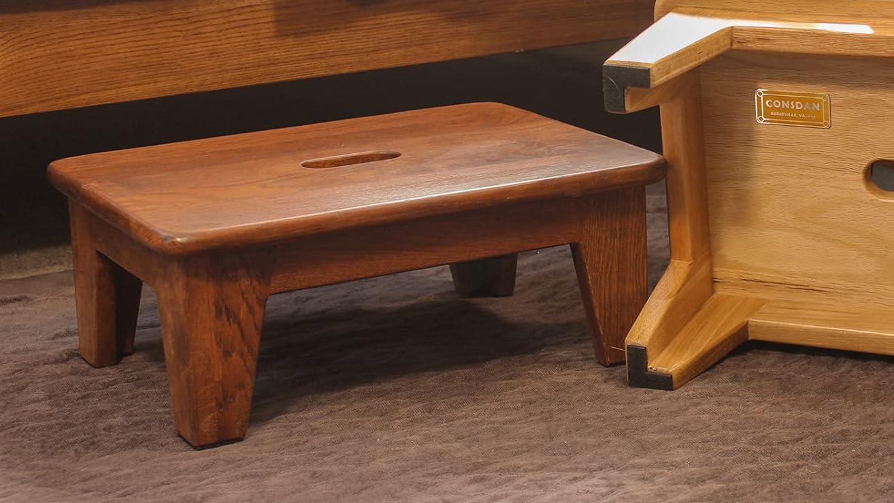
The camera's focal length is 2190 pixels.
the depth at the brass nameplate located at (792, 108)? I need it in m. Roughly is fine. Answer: Approximately 1.81 m.
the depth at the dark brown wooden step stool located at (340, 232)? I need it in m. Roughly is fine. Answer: Approximately 1.73 m.
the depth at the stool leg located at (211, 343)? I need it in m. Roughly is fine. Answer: Approximately 1.68 m.
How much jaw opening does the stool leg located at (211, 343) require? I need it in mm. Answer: My estimate is 72 mm.
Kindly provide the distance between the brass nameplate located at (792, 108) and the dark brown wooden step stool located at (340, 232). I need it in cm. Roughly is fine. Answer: Close to 39 cm.
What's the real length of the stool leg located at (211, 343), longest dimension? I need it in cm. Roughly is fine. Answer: I'd guess 14 cm.
